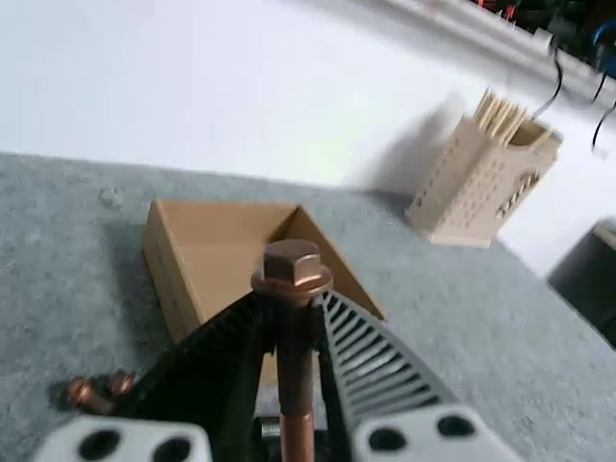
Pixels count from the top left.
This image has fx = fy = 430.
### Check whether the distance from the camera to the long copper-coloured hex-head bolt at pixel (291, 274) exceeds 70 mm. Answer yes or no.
yes

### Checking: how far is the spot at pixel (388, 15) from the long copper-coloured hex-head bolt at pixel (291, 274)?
45.2 cm

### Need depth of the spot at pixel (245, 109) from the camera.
48.4 cm

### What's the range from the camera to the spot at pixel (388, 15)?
48.1 cm

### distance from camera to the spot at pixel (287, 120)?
51.8 cm

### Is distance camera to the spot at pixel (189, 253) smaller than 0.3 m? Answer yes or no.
no

